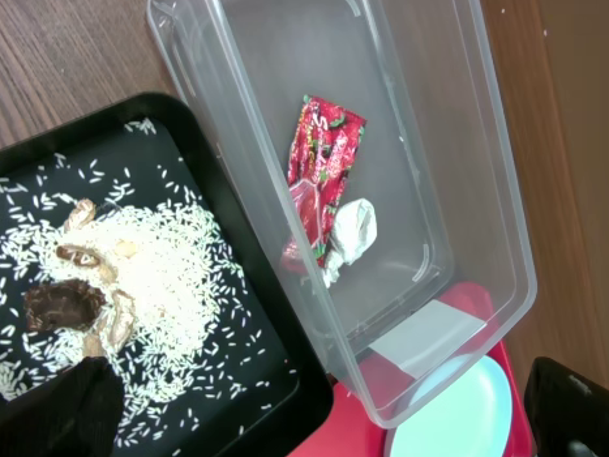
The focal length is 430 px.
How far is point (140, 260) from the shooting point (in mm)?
290

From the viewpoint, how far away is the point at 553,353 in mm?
549

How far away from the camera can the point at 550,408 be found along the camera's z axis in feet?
0.269

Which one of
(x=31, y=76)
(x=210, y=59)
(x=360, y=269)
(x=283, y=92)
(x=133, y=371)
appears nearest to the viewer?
(x=210, y=59)

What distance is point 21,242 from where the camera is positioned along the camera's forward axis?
10.19 inches

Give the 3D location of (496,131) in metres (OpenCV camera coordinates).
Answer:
(0.142, -0.072, 0.305)

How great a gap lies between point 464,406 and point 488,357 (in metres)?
0.062

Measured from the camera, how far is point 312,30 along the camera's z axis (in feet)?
1.103

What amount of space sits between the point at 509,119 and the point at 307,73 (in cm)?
25.8

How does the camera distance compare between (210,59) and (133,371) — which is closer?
(210,59)

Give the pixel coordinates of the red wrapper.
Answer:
(322,163)

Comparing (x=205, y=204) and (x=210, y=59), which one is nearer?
(x=210, y=59)

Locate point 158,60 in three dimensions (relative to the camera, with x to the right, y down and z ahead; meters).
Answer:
(-0.097, -0.112, 0.287)

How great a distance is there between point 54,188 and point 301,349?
208 millimetres

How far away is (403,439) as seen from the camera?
420 millimetres

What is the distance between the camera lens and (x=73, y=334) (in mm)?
274

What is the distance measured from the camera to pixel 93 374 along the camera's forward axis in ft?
0.284

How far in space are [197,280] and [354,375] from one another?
130 mm
